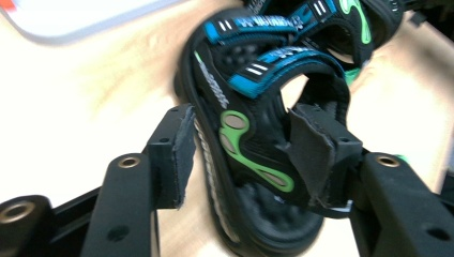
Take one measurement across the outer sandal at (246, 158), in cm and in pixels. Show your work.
Real size ≈ 15.9 cm
Opposite edges: (228, 244), (278, 17)
Size in the image = √((278 - 228)² + (244 - 17)²) = 232 px
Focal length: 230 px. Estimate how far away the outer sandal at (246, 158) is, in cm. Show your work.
Distance from the camera = focal length · real size / size in the image = 230 · 15.9 / 232 = 15.8 cm
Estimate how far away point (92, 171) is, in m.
0.143
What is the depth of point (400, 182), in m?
0.061
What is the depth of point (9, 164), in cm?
13.2
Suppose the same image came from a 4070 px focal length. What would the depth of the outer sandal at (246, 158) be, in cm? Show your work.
Distance from the camera = focal length · real size / size in the image = 4070 · 15.9 / 232 = 278.9 cm
